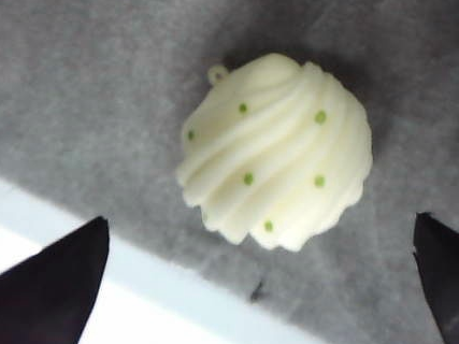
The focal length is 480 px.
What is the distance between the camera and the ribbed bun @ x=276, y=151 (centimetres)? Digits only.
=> 12.9
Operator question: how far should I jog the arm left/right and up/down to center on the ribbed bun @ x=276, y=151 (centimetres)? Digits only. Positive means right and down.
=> 0.3, -1.7
